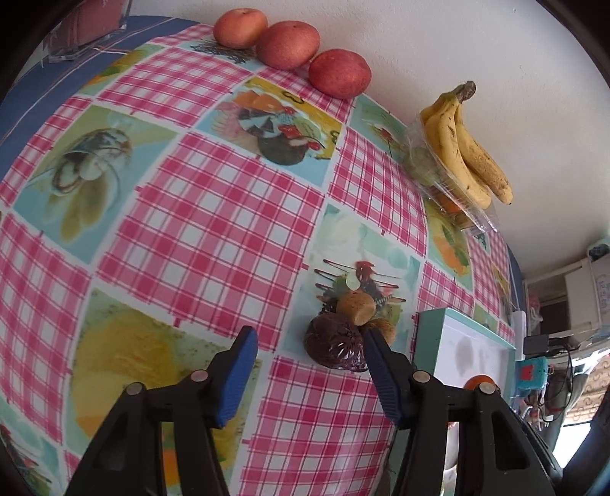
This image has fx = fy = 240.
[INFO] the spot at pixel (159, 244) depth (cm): 12
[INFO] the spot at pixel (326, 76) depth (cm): 21
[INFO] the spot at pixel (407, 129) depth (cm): 25
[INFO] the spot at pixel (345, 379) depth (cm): 15
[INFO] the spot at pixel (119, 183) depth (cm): 11
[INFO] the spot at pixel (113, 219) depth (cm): 11
